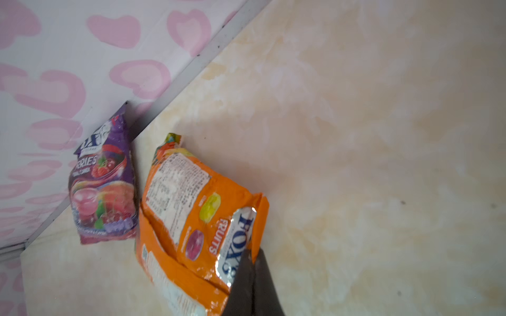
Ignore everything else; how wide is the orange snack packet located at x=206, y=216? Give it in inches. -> The orange snack packet located at x=206, y=216 is approximately 2.5 inches in width.
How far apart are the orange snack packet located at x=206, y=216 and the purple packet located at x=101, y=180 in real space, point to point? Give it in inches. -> The 3D distance between the orange snack packet located at x=206, y=216 and the purple packet located at x=101, y=180 comes to 7.0 inches.
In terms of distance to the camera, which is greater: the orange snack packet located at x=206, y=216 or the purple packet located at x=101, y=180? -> Of the pair the orange snack packet located at x=206, y=216 and the purple packet located at x=101, y=180, the one farther out is the purple packet.
